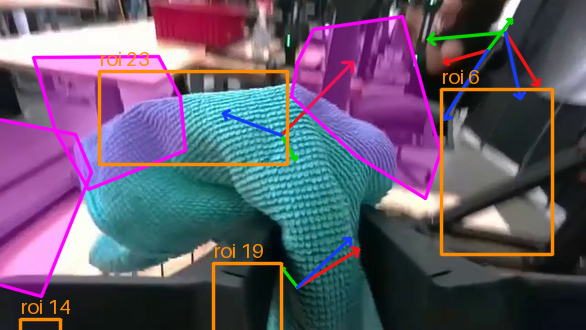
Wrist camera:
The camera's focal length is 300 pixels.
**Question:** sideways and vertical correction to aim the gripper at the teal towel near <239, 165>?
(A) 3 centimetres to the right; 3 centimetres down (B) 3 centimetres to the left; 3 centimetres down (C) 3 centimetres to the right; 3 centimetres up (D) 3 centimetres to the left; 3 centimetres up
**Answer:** D

